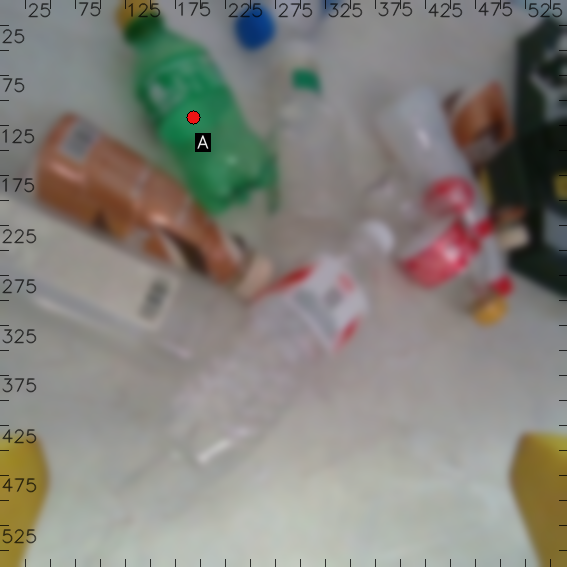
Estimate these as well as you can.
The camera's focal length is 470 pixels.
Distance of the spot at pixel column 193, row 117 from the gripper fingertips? 26.6 cm
